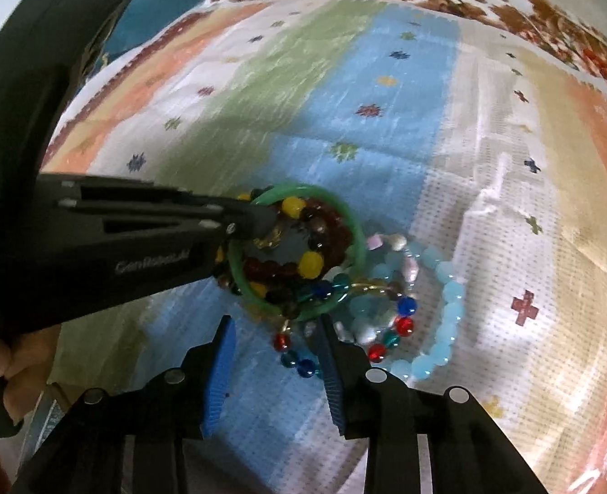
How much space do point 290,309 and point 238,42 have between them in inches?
14.68

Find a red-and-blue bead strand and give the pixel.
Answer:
(297, 361)

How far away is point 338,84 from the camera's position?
0.228m

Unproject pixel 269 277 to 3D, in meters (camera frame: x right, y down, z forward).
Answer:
(-0.018, 0.017, 0.153)

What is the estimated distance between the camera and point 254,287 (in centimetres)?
15.4

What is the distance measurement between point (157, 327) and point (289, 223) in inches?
4.21

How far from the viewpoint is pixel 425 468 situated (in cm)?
9.4

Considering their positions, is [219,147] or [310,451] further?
[219,147]

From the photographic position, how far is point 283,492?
0.103 m

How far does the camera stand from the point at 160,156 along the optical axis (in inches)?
8.87

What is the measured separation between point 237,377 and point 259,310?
3.9cm

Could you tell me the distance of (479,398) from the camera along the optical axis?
0.105 metres

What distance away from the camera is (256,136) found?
21.3cm

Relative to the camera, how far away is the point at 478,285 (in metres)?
0.131

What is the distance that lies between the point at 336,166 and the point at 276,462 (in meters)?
0.183

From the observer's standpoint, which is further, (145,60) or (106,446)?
(145,60)

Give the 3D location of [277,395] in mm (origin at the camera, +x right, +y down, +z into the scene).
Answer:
(-12, 76, 128)

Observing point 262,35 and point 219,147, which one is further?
point 262,35
